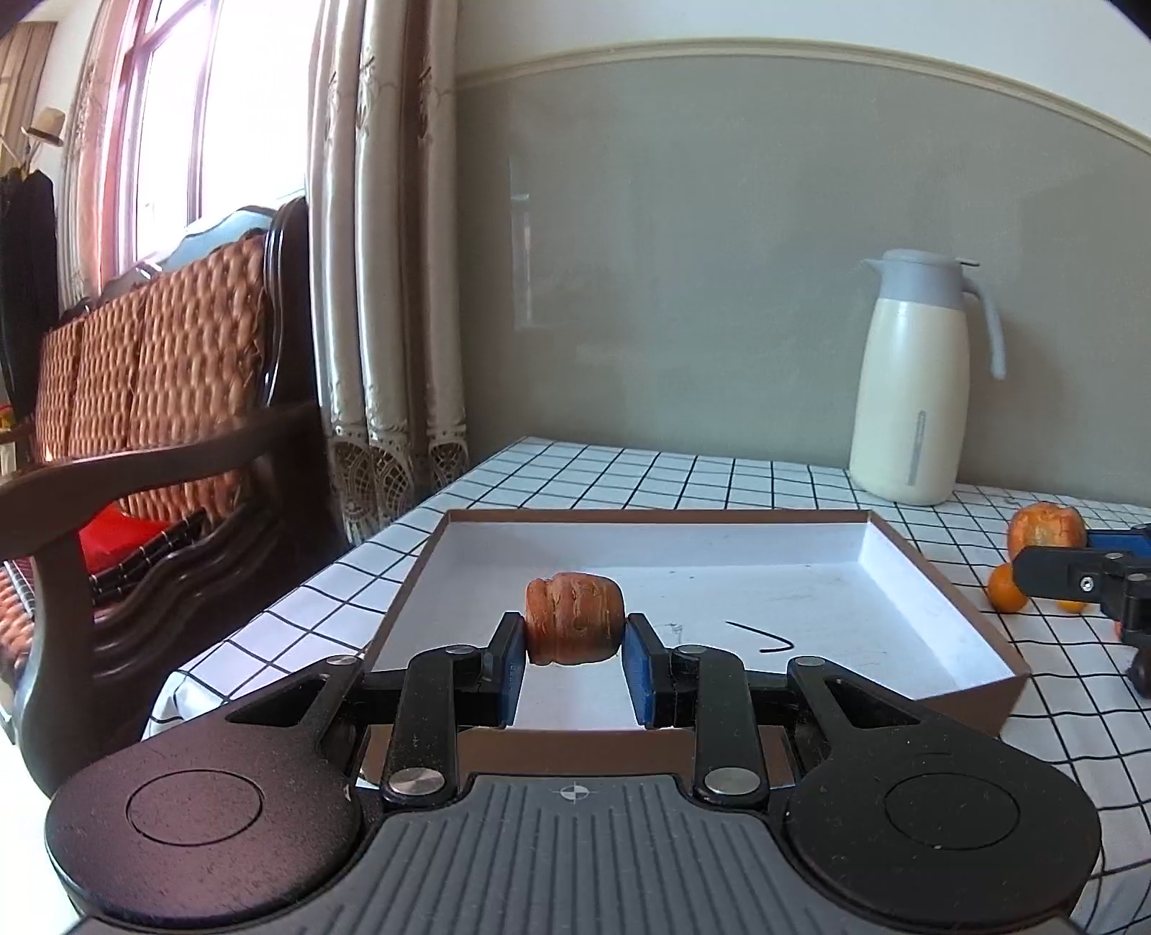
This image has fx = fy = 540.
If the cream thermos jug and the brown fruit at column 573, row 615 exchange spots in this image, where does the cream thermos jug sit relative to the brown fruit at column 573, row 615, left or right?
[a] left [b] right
[a] left
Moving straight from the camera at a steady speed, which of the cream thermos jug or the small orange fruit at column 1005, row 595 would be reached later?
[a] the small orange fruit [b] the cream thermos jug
[b] the cream thermos jug
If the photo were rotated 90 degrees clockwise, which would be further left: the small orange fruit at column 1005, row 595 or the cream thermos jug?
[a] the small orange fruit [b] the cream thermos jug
[a] the small orange fruit
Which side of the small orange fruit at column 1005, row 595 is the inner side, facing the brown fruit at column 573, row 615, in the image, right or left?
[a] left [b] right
[a] left
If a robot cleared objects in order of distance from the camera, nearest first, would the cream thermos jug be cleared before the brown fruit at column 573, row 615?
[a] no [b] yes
[a] no
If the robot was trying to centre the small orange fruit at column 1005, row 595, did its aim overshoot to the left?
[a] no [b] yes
[b] yes
